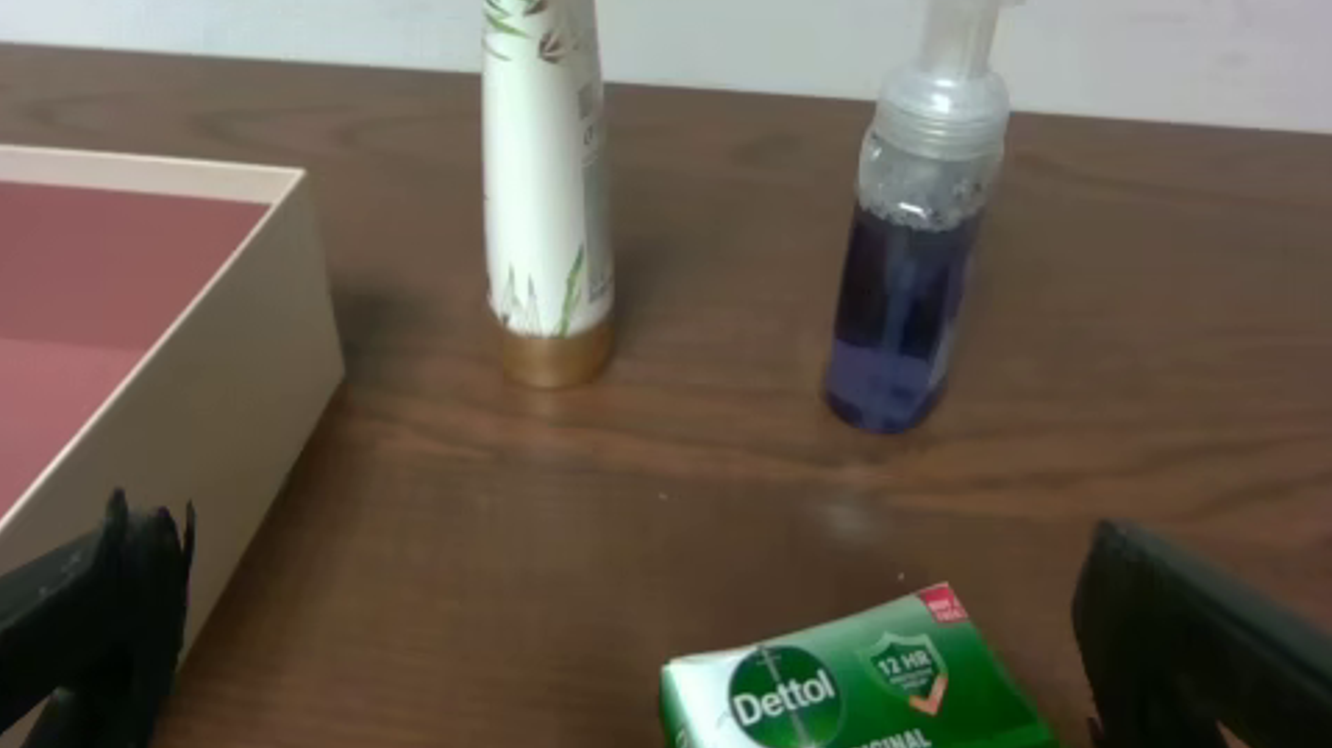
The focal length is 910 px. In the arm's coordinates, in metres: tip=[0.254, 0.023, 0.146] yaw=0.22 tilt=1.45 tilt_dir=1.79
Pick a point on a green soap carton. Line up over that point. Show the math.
Green soap carton: pixel (880, 688)
Going straight down, the gripper lands: below the picture
Error right in the picture ~ 0.053 m
Error up in the picture ~ 0.057 m
Picture right, in the arm's axes = (cos(yaw), sin(yaw)) = (cos(0.22), sin(0.22)) = (0.976, 0.218)
Picture up, in the arm's axes = (-sin(yaw), cos(yaw)) = (-0.218, 0.976)
Move = error right * picture right + error up * picture up = 0.053 * (0.976, 0.218) + 0.057 * (-0.218, 0.976) = (0.039, 0.067) m
Goal = tip + move = (0.254, 0.023) + (0.039, 0.067) = (0.293, 0.090) m
Length of the move = sqrt(0.039**2 + 0.067**2) = 0.078 m
Already lined up (within 0.02 m)? 0.078 >= 0.02, so no
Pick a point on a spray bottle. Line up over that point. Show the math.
Spray bottle: pixel (930, 151)
Going straight down, the gripper lands: below the picture
Error right in the picture ~ 0.095 m
Error up in the picture ~ 0.201 m
Picture right, in the arm's axes = (cos(yaw), sin(yaw)) = (cos(0.22), sin(0.22)) = (0.976, 0.218)
Picture up, in the arm's axes = (-sin(yaw), cos(yaw)) = (-0.218, 0.976)
Move = error right * picture right + error up * picture up = 0.095 * (0.976, 0.218) + 0.201 * (-0.218, 0.976) = (0.049, 0.217) m
Goal = tip + move = (0.254, 0.023) + (0.049, 0.217) = (0.303, 0.240) m
Length of the move = sqrt(0.049**2 + 0.217**2) = 0.222 m
Already lined up (within 0.02 m)? 0.222 >= 0.02, so no
